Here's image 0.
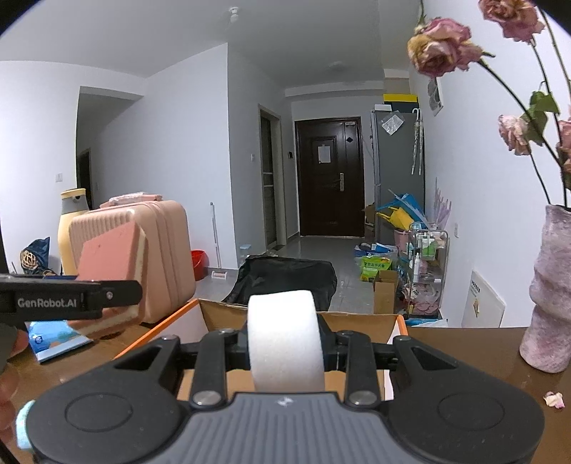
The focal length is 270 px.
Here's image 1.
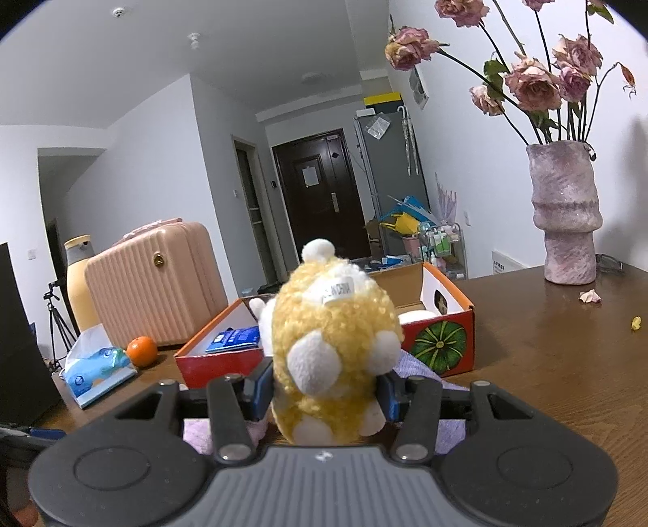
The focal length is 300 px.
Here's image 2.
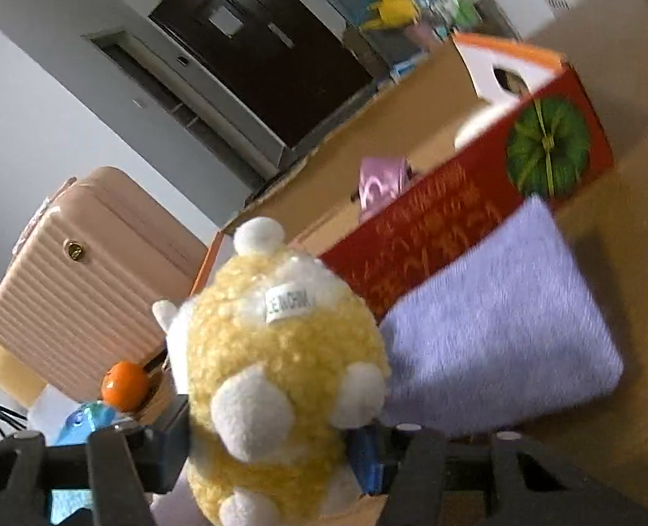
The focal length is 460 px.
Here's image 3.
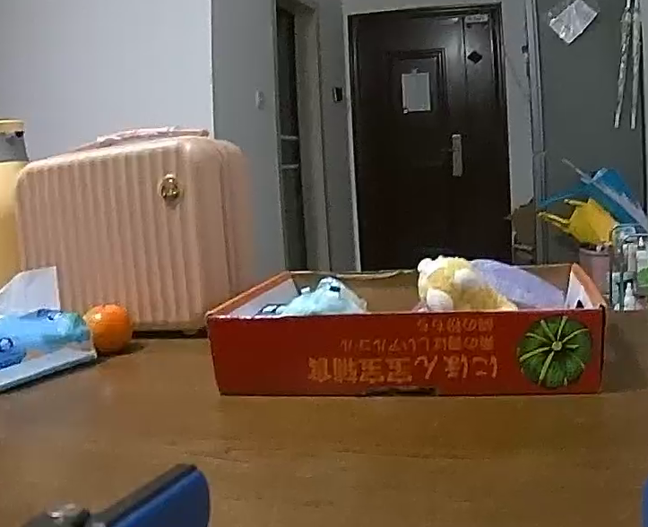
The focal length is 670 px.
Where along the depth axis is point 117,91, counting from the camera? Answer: 10.5 feet, roughly.
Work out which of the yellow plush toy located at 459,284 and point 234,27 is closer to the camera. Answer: I'd say the yellow plush toy located at 459,284.
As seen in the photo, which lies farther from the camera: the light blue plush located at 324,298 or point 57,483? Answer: The light blue plush located at 324,298 is more distant.
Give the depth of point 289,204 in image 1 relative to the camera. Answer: Close to 15.7 feet.
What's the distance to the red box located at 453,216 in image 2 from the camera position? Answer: Its depth is about 0.8 feet.
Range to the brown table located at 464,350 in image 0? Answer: Somewhere near 1.1 feet.
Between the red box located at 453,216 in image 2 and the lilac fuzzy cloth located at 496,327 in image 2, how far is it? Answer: 0.3 feet or so.
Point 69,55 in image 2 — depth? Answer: 8.5 feet from the camera.
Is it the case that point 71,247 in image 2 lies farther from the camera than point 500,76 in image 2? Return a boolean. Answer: true
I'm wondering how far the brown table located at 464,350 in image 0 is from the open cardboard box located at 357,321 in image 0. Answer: About 0.6 feet, straight-line.
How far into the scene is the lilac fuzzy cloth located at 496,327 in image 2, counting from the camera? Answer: Around 0.6 feet.
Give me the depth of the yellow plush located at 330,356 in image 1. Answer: Its depth is about 0.3 feet.
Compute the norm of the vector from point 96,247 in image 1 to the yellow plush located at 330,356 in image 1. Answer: That's roughly 13.6 feet.
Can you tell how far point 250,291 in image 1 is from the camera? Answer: The camera is 10.6 feet from point 250,291 in image 1.
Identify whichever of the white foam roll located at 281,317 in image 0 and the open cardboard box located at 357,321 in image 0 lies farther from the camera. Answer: Probably the open cardboard box.
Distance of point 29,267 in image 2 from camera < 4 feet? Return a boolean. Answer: true
